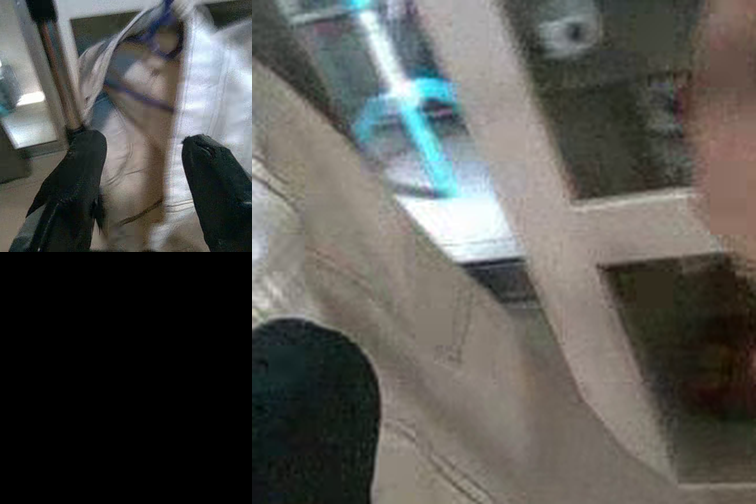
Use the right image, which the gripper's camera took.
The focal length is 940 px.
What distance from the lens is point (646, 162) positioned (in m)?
0.80

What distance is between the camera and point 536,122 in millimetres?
736

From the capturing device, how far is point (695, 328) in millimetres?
976

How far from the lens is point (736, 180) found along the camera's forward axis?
12.90 inches

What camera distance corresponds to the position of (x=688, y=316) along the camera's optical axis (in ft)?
3.11

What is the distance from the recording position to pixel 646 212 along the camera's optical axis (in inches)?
29.87

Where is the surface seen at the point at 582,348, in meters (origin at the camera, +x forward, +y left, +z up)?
(0.871, -0.077, -0.091)

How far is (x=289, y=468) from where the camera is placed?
0.08 meters

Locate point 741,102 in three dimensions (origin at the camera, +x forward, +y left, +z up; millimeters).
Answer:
(315, -83, 52)

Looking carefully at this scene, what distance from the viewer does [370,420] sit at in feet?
0.34

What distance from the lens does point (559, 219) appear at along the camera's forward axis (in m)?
0.79

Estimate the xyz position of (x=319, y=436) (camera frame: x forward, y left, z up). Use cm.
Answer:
(8.6, 1.6, -1.7)
